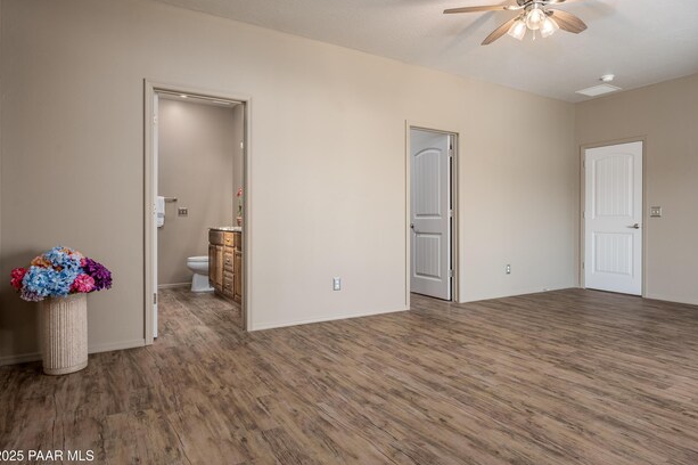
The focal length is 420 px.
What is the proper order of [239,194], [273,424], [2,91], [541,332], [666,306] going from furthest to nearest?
[239,194] → [666,306] → [541,332] → [2,91] → [273,424]

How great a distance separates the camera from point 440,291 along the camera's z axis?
5321mm

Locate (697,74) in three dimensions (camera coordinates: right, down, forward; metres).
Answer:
(4.17, -1.89, 5.02)

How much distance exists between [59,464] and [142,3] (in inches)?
125

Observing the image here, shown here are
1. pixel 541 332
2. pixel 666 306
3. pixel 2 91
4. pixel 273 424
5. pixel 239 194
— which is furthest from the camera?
pixel 239 194

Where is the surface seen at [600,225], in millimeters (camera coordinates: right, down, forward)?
(3660, -107, 6078)

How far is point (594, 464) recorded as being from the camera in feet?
5.57

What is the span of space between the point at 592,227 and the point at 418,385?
495cm

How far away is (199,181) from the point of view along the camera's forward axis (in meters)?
6.63

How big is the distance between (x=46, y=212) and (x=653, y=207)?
6605 mm

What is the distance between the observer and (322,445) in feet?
6.04

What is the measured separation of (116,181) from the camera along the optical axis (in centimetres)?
316

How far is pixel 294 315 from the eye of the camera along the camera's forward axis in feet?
13.0

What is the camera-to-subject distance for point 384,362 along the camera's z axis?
2.93 m

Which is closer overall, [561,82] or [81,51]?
[81,51]

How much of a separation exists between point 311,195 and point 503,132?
2.98 m

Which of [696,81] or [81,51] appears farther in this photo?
[696,81]

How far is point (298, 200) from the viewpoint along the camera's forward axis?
399cm

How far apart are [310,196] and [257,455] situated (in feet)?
8.66

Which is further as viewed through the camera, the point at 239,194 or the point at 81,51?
the point at 239,194

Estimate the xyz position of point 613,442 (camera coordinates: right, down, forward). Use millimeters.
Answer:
(1186, 944, 1872)

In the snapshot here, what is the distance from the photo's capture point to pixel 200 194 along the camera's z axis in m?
6.64

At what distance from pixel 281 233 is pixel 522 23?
2.60 meters
